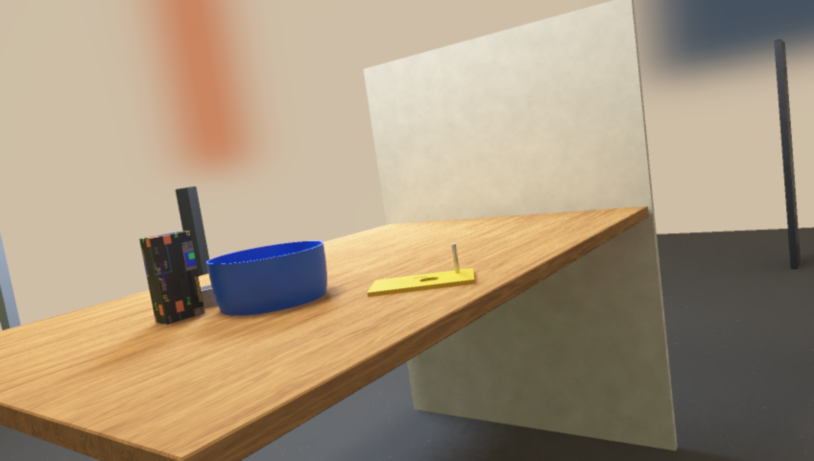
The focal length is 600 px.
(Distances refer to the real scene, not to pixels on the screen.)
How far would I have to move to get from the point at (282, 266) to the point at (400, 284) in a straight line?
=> 0.197 meters.
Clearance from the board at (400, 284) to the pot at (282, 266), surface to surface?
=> 0.083 meters.
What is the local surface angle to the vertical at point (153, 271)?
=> 1 deg.
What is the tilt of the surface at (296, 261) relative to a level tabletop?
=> 89 deg.
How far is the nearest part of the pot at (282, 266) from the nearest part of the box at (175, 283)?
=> 0.018 meters.
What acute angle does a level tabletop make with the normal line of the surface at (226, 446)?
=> 0 deg.
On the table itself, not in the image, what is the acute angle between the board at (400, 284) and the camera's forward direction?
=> 84 deg.
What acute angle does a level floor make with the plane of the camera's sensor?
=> 84 deg.
